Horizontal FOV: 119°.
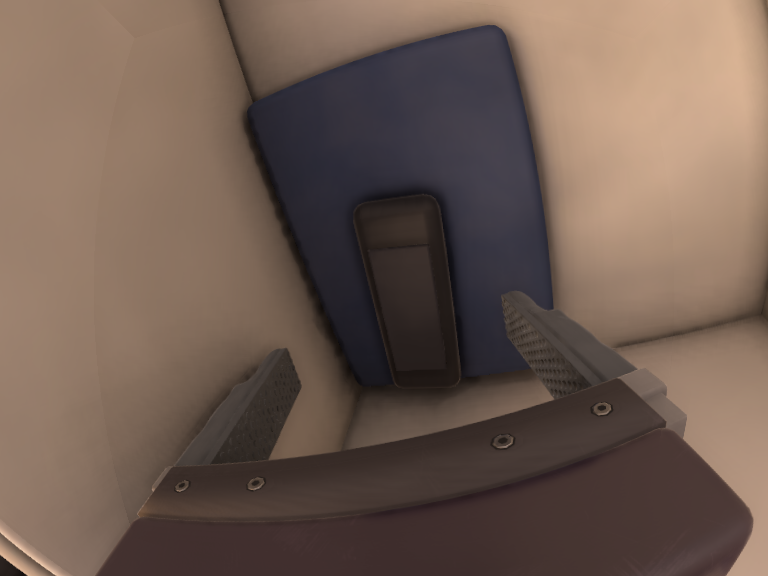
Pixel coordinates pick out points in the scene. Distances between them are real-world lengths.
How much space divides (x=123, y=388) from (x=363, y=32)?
22.2 cm

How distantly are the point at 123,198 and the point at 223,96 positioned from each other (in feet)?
0.339

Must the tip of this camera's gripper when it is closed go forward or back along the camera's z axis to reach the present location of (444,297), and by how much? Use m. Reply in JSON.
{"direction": "forward", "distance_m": 0.033}

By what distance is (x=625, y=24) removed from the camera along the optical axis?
0.483 feet

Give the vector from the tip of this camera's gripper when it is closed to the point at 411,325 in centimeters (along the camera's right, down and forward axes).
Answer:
(1.0, -0.5, 4.2)

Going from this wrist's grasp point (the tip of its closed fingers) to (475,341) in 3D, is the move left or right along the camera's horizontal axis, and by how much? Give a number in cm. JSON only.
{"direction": "right", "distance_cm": 5.6}

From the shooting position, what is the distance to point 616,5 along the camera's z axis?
5.62 inches

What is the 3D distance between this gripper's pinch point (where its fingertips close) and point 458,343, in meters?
0.082

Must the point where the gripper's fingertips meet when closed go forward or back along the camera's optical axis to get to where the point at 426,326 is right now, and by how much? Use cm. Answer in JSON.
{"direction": "forward", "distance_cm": 4.0}

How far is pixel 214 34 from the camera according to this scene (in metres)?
0.178

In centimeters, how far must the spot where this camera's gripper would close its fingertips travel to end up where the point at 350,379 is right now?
12.7

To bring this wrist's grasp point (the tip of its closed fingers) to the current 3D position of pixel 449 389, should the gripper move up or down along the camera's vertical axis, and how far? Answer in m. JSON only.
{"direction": "down", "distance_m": 0.052}

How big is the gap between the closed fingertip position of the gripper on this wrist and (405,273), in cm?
4.4

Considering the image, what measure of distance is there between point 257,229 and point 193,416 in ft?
0.376

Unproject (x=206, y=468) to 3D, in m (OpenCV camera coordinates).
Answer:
(-0.043, 0.043, 0.074)

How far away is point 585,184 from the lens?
20.5 cm

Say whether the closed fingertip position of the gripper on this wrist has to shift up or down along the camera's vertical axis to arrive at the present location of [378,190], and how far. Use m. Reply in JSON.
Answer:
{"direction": "up", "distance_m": 0.084}

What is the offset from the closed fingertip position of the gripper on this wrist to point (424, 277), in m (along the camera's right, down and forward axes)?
(0.016, -0.034, 0.024)

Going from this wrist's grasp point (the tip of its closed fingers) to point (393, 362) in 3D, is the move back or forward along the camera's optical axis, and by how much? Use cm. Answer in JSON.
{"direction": "forward", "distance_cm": 6.6}

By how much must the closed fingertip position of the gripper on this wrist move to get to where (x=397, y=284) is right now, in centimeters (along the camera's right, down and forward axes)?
(0.1, -3.0, 2.9)
